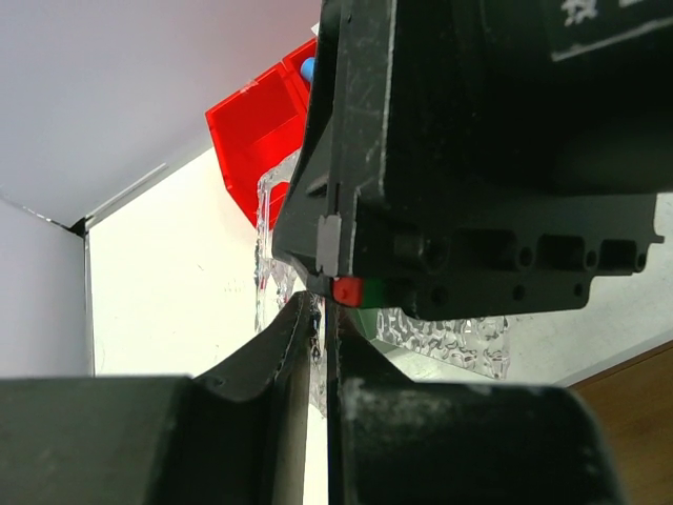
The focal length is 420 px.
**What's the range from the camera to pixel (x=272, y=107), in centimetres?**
That's 54.1 centimetres.

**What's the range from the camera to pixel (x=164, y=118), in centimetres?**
That's 60.8 centimetres.

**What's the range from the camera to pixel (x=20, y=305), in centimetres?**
That's 56.7 centimetres.

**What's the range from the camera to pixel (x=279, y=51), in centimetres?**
That's 58.1 centimetres.

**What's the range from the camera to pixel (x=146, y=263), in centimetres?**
That's 58.8 centimetres.

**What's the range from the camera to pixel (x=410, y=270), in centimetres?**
That's 6.4 centimetres.

